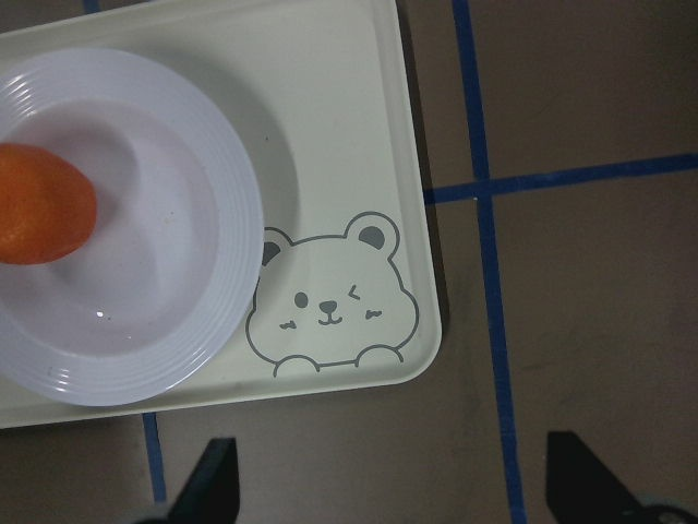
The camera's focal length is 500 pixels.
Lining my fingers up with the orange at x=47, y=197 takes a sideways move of 19 cm to the left.
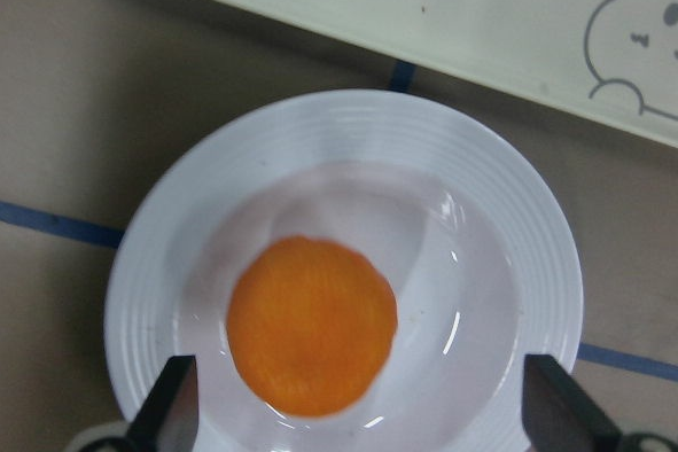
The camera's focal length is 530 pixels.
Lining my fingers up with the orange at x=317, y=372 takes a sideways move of 1 cm to the left.
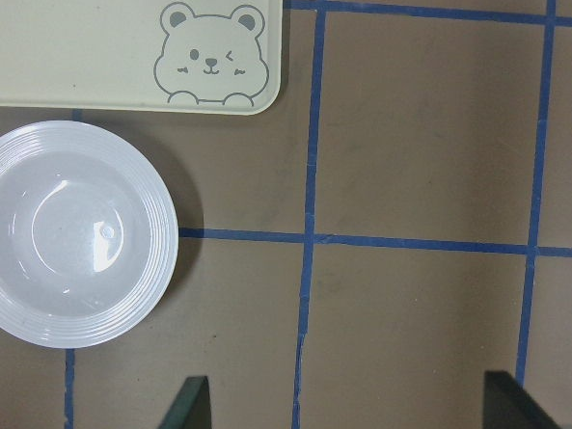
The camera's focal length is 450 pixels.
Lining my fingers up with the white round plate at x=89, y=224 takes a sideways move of 24 cm to the left.
